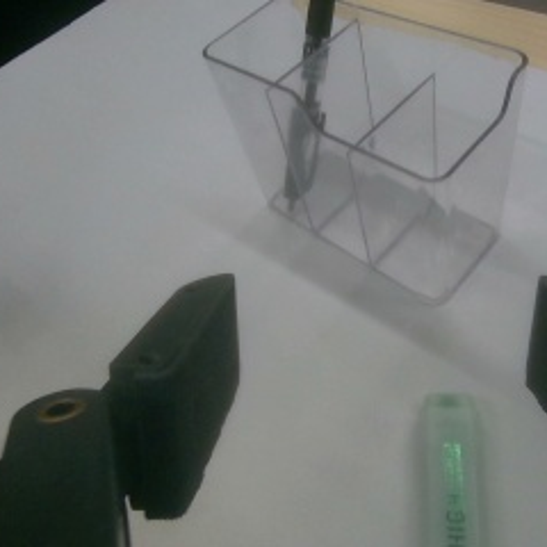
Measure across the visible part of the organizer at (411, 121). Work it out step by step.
Real size ≈ 13.4 cm
Opposite edges: (229, 108), (505, 184)
Apparent size = sqrt((505 - 229)^2 + (184 - 108)^2) = 286 px
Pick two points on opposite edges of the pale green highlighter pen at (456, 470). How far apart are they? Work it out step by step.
Real size ≈ 2.0 cm
Opposite edges: (425, 471), (480, 470)
Apparent size = sqrt((480 - 425)^2 + (471 - 470)^2) = 55 px
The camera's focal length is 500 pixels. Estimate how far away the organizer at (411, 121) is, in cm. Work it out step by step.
Distance from the camera = focal length * real size / apparent size = 500 * 13.4 / 286 = 23.4 cm
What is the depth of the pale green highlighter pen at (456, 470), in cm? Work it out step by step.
Distance from the camera = focal length * real size / apparent size = 500 * 2.0 / 55 = 18.2 cm
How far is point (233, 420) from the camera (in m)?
0.228
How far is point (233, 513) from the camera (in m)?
0.204
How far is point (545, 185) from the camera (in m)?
0.277
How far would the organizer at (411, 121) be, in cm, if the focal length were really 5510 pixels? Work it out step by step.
Distance from the camera = focal length * real size / apparent size = 5510 * 13.4 / 286 = 258.2 cm
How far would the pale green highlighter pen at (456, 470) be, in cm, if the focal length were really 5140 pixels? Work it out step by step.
Distance from the camera = focal length * real size / apparent size = 5140 * 2.0 / 55 = 186.9 cm
